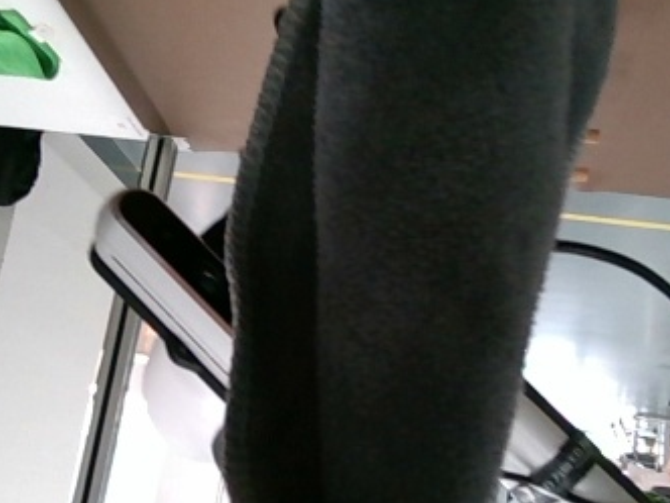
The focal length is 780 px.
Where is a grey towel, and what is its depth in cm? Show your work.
Position in the image: (434, 77)
Opposite edges: (235, 198), (542, 277)
Size in pixels = √((542 − 235)² + (277 − 198)²) = 317 px
Actual size ≈ 6.2 cm
Distance = focal length × actual size / size in pixels = 780 × 6.2 / 317 = 15.3 cm
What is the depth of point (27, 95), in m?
1.175
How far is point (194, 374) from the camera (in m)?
0.336
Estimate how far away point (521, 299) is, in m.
0.146
